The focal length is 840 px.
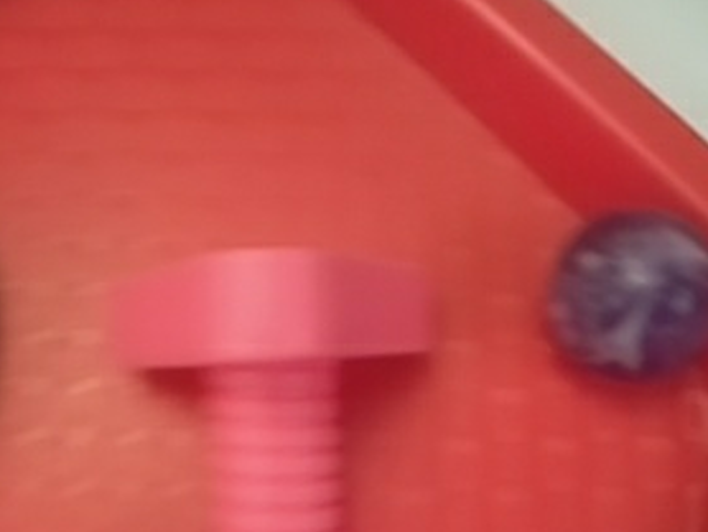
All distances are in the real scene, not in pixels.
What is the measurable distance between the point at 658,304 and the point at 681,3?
0.258ft

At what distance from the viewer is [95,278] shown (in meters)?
0.144

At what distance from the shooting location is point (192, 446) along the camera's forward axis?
0.135 metres

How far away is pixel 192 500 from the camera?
0.432ft

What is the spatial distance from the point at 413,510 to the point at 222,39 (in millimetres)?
92

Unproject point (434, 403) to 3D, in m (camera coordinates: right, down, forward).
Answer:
(0.013, 0.023, 0.139)

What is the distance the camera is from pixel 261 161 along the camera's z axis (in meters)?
0.152

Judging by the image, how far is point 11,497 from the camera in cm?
13.1

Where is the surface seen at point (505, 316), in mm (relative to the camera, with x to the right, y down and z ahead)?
(26, 8, 145)

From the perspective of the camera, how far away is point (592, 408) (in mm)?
140

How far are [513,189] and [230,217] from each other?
5.0 cm

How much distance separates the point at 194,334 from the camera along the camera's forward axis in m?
0.102

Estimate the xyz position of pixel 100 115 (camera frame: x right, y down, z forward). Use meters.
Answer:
(-0.045, -0.027, 0.154)

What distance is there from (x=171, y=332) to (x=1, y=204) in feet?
0.192

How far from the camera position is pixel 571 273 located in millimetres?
127

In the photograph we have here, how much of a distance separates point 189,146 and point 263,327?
0.066 meters

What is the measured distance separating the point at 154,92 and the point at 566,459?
0.097m

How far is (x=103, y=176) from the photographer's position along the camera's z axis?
0.150 metres
